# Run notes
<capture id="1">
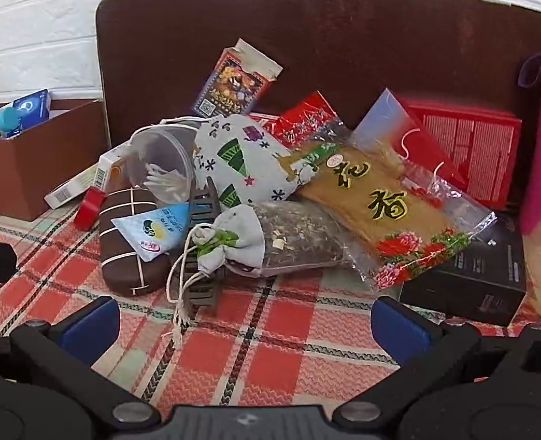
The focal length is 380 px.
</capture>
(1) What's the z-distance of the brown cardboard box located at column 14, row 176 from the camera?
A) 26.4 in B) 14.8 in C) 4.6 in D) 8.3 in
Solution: B
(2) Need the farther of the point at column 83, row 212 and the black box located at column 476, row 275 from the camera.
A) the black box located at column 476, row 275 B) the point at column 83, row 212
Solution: B
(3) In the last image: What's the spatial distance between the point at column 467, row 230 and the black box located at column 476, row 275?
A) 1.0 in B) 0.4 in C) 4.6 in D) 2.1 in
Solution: D
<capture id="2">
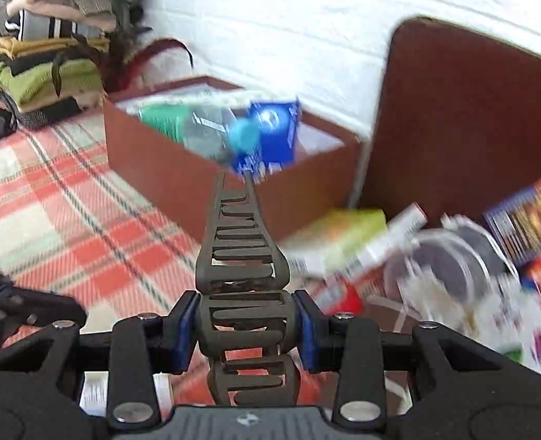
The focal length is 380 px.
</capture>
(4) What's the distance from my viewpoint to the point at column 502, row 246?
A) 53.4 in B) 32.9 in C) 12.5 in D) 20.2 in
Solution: C
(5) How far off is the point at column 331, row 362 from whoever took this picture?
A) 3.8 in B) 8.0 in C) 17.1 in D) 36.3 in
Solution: A
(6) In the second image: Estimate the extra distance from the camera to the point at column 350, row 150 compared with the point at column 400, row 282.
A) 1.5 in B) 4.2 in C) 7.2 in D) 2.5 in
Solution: D
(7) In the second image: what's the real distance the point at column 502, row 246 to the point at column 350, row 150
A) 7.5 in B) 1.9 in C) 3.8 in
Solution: A
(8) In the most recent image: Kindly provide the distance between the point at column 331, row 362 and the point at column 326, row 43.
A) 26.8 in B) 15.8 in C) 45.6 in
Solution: B
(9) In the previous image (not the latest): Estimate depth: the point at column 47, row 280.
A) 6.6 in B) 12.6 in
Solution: B
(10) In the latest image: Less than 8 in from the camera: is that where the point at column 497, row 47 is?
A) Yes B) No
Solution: B
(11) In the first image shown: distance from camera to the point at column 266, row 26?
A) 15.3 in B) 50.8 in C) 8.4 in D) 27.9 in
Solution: A
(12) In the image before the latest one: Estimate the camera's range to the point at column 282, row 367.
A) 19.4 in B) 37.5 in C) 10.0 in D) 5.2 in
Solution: C
